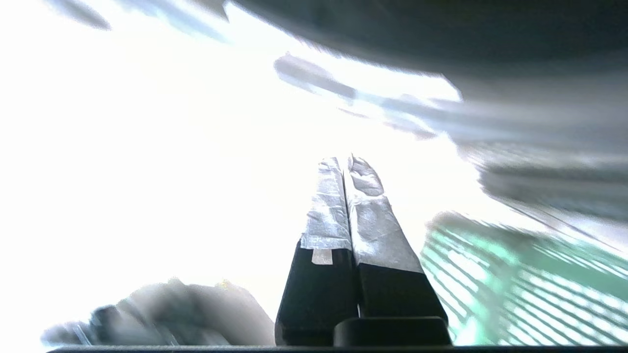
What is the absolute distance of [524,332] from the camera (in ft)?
1.94

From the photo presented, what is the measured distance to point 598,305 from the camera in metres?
0.49

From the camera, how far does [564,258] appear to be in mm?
552

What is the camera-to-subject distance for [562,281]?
54.7cm
